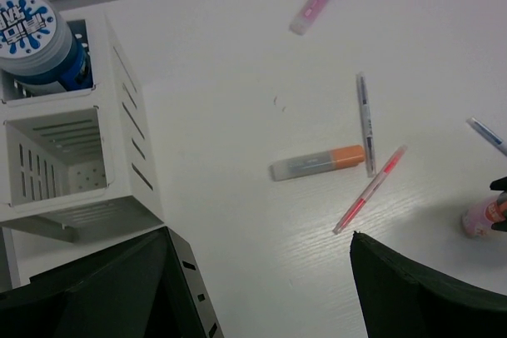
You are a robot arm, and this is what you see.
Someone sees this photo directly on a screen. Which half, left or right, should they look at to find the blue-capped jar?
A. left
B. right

A. left

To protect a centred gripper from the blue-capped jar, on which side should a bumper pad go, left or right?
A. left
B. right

A. left

